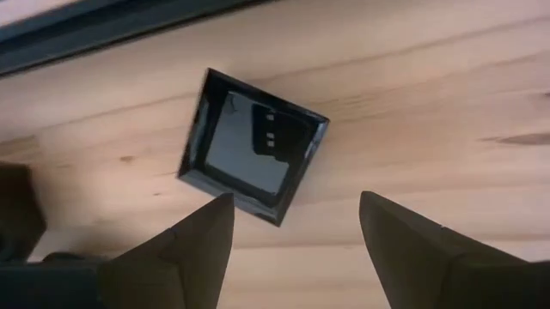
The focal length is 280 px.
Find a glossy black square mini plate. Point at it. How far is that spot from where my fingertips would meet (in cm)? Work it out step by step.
Where the fingertips would meet: pixel (300, 204), depth ≈ 10.9 cm
Glossy black square mini plate: pixel (256, 134), depth ≈ 14.5 cm
Ahead = object depth - fingertip depth = 14.5 - 10.9 = 3.6 cm
Right of the fingertips ≈ -1.9 cm
Down from the fingertips ≈ -3.0 cm
Total distance = sqrt(ahead^2 + right^2 + down^2) = sqrt(3.6^2 + (-1.9)^2 + (-3.0)^2) = 5.1 cm
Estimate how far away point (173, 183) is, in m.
0.175
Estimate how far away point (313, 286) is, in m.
0.173
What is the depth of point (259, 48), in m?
0.141
